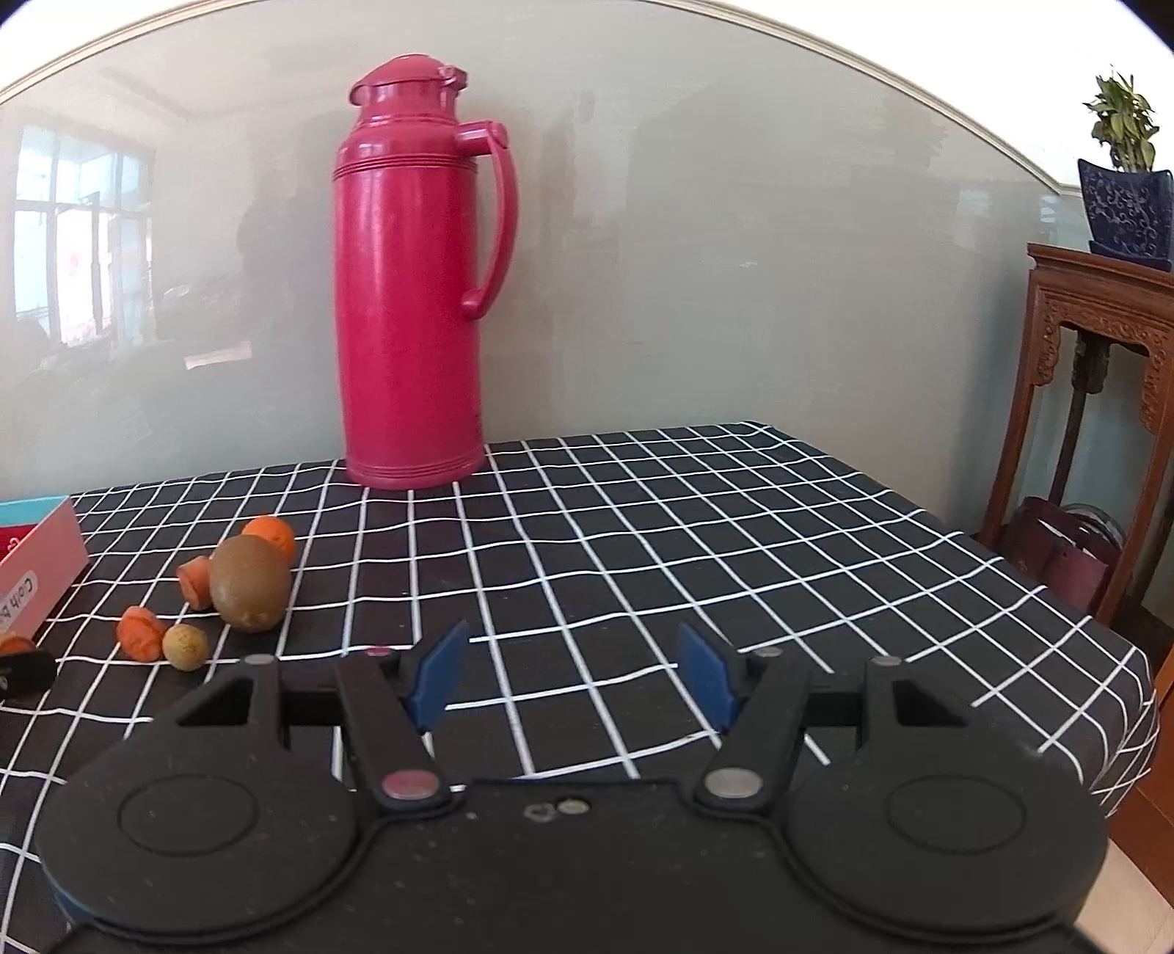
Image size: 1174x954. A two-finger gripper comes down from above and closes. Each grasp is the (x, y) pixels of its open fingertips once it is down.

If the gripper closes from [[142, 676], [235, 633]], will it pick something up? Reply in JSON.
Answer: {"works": false, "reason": "blocked"}

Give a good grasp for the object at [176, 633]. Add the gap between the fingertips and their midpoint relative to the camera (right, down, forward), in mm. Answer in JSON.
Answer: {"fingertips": [[169, 683], [214, 639]], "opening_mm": 40, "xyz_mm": [-198, 84, 222]}

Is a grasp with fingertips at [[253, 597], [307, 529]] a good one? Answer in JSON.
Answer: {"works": false, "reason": "finger_hits_object"}

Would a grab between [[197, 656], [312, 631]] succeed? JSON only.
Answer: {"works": false, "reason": "misses"}

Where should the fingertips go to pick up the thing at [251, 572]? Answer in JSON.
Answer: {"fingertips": [[200, 619], [312, 583]]}

